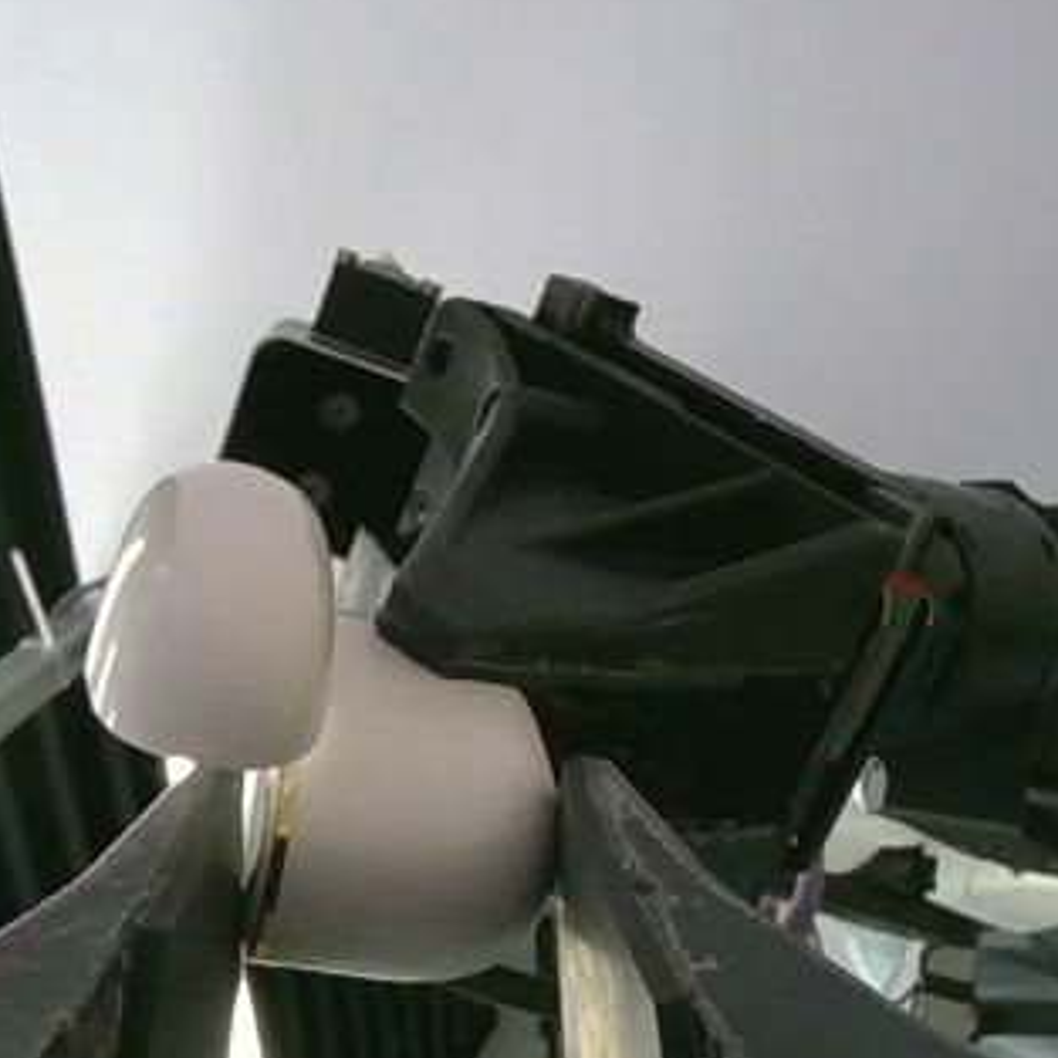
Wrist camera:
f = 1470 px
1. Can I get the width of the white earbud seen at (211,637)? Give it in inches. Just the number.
0.8
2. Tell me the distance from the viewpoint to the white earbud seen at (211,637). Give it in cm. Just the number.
12.5
